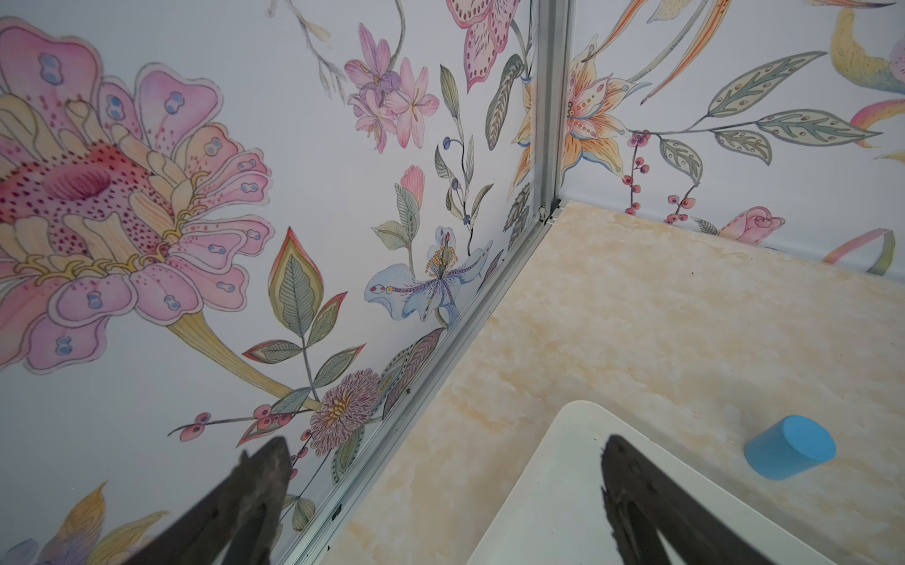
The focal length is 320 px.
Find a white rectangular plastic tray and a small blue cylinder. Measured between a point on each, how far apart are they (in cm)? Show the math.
White rectangular plastic tray: at (551, 526), depth ≈ 26.5 cm
Small blue cylinder: at (796, 446), depth ≈ 22.8 cm
Difference in the image plane ≈ 18.4 cm
Depth difference = 26.5 − 22.8 = 3.7 cm
Straight-line distance = √(difference in the image plane² + depth difference²) = √(18.4² + 3.7²) = 18.8 cm
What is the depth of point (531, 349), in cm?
37.4
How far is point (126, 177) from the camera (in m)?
0.151
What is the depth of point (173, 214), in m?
0.170
